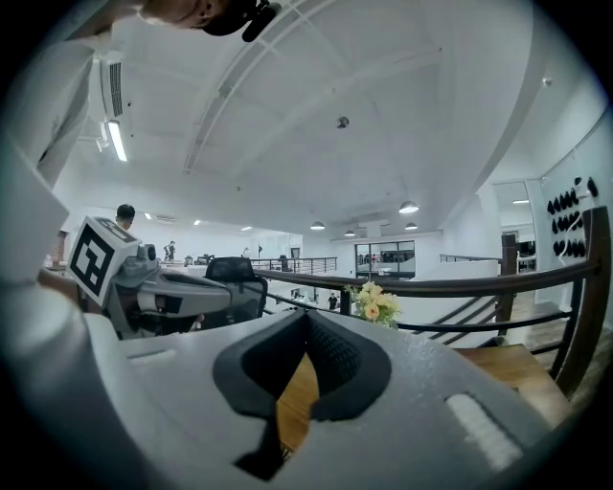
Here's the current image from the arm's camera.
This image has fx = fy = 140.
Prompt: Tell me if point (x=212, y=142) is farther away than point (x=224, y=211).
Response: Nope.

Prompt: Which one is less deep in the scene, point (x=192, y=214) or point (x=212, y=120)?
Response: Point (x=212, y=120).

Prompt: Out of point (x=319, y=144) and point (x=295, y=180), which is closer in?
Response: Point (x=319, y=144).

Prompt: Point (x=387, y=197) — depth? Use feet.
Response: 13.7 ft.

